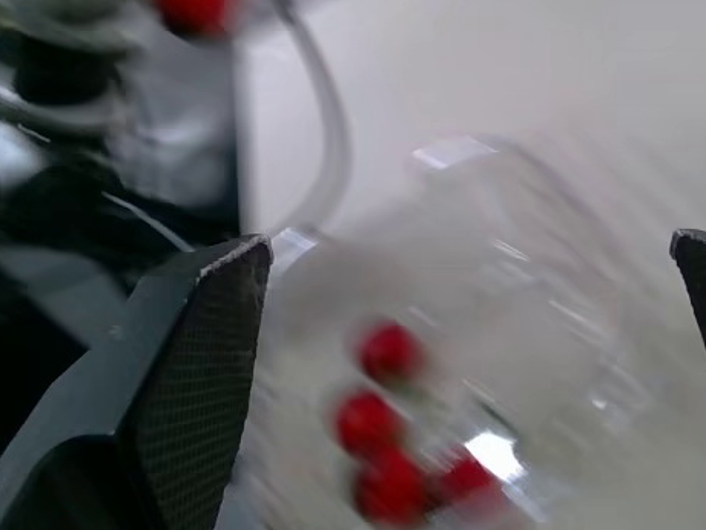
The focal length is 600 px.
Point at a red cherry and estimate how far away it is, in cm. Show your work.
Pixel: (367, 424)
Endpoints: (337, 434), (394, 411)
Apparent size = sqrt((394 - 337)^2 + (434 - 411)^2) = 61 px
True size: about 2.7 cm
Distance = focal length * true size / apparent size = 600 * 2.7 / 61 = 26.6 cm
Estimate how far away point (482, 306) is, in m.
0.300
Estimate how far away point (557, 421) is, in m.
0.248
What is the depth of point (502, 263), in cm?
31.1
